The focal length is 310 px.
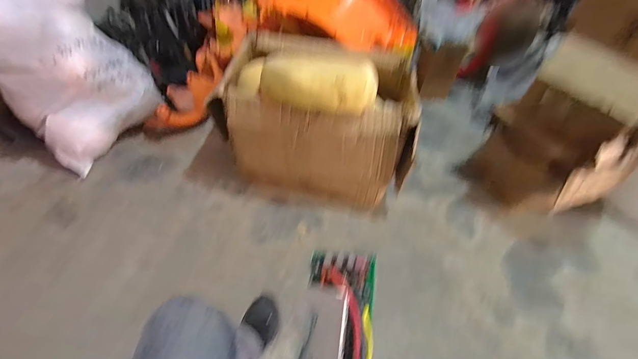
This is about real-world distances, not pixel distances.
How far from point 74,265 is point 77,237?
108 millimetres

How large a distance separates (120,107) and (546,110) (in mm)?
1628

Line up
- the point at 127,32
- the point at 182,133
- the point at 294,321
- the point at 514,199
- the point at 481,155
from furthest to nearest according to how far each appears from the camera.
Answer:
1. the point at 127,32
2. the point at 182,133
3. the point at 481,155
4. the point at 514,199
5. the point at 294,321

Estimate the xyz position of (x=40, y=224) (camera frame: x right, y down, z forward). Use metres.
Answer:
(-0.995, 0.159, 1.100)

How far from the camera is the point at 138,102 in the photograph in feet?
4.496

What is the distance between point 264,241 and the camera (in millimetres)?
1090

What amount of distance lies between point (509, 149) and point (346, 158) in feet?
2.040

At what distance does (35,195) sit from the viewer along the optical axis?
127.3 centimetres

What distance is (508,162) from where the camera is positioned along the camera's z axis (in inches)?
45.63

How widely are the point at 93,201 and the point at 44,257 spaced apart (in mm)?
244

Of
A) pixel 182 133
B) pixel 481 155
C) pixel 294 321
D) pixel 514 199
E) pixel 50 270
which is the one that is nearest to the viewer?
pixel 294 321

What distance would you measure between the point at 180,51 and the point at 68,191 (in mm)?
1000

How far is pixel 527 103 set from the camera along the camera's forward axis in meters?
1.034

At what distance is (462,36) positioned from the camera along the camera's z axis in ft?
4.661

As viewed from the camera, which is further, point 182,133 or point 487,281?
point 182,133

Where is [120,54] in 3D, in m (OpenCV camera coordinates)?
(-0.831, -0.524, 1.292)

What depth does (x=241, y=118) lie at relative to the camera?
3.389 ft

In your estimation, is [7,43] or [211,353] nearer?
[211,353]

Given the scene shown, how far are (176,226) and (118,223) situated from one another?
0.723 ft

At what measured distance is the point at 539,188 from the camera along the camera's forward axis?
105.4cm

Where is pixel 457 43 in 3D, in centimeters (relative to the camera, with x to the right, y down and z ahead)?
(64.4, -63.2, 143.5)

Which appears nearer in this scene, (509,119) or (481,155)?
(509,119)

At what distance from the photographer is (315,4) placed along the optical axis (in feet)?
4.395
